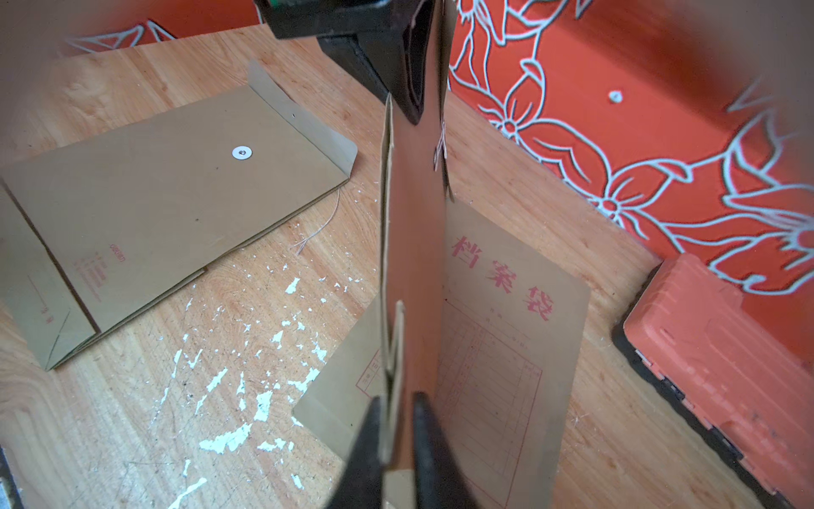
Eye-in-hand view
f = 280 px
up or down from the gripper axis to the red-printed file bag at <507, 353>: down
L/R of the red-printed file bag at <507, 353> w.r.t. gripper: right
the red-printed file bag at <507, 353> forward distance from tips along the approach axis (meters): 0.184
